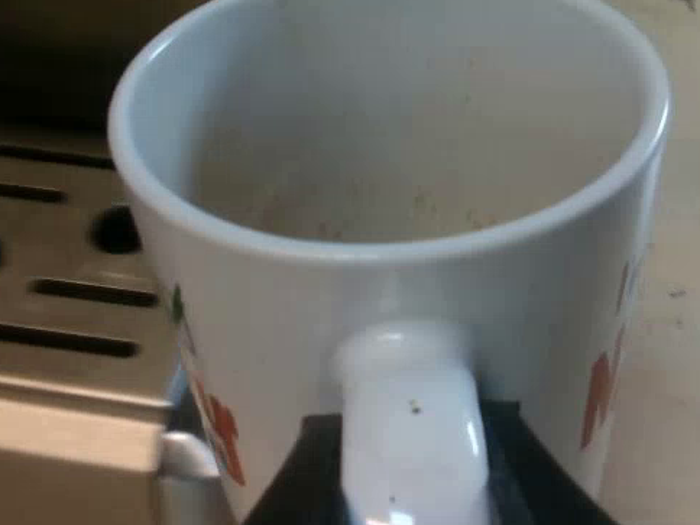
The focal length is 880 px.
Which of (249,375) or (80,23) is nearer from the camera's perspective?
(249,375)

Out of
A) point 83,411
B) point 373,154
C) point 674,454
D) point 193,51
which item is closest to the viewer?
point 193,51

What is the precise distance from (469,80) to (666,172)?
0.673 feet

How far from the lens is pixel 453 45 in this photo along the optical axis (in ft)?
0.535

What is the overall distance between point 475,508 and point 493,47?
0.097m

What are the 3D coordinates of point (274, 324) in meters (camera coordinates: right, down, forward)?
(-0.010, 0.008, 0.114)

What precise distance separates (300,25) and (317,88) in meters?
0.012

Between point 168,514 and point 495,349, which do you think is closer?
point 495,349

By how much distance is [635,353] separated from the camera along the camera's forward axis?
288 millimetres

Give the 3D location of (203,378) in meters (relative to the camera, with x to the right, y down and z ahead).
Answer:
(-0.022, 0.018, 0.136)

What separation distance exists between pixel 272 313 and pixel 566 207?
0.129 ft

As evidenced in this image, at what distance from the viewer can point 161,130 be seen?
0.142 m

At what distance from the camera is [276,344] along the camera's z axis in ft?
0.382

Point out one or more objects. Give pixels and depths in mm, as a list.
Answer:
- handle (411, 443): 94 mm
- mug (389, 197): 184 mm

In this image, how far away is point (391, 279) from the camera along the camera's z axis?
10.6 centimetres

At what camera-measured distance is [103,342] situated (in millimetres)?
224

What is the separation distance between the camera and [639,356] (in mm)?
287

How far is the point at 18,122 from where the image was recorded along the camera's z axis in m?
0.279
